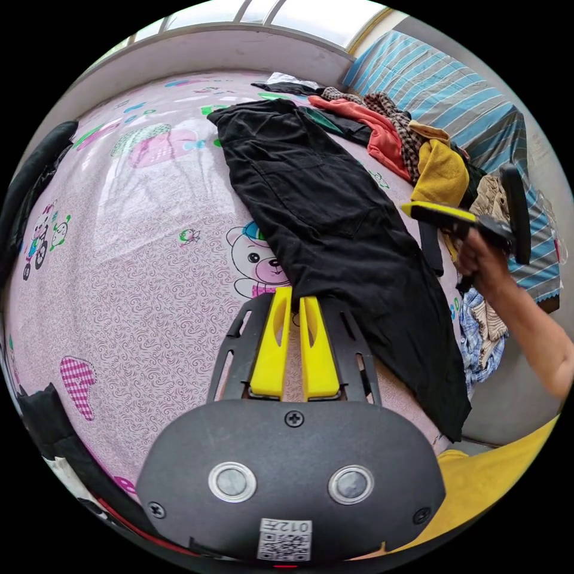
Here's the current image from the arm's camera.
From the camera's point of view, which is nearer: pixel (425, 334) or pixel (296, 432)?
1: pixel (425, 334) 2: pixel (296, 432)
Answer: 2: pixel (296, 432)
From the camera's point of view, which is nearer: pixel (186, 331) or pixel (233, 198)?
1: pixel (186, 331) 2: pixel (233, 198)
Answer: 1: pixel (186, 331)
From the camera's point of view, which is nearer: pixel (320, 233) or pixel (312, 141)?
1: pixel (312, 141) 2: pixel (320, 233)
Answer: 2: pixel (320, 233)
In this picture, how far from the camera is pixel (350, 375)?
1: 6.6 centimeters 2: 12.4 centimeters
Answer: 1: 6.6 centimeters
what is distance between pixel (425, 334) and pixel (350, 375)
1: 5.2 centimeters 2: 11.3 centimeters 3: 2.4 centimeters 4: 24.7 centimeters
Answer: 4: 24.7 centimeters
